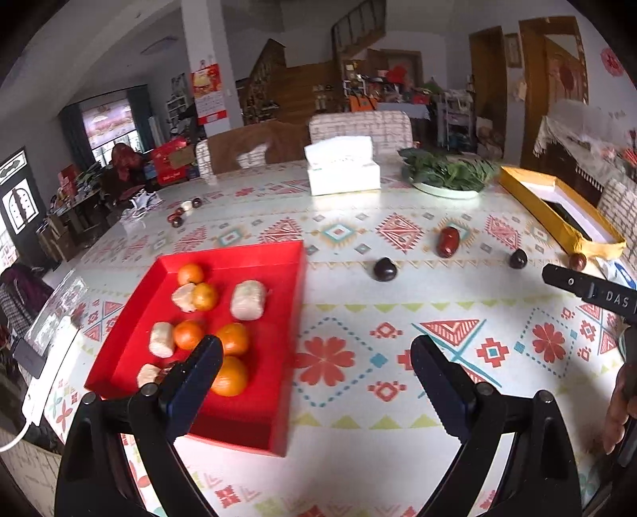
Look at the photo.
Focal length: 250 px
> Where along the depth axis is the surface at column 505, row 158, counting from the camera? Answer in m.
2.191 m
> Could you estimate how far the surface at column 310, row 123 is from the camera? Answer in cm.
83.3 cm
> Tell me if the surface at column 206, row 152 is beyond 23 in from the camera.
yes
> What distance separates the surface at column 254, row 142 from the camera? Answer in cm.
86.3 cm
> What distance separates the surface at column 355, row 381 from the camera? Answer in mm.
187 mm
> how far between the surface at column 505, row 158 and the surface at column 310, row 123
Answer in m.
2.891 m
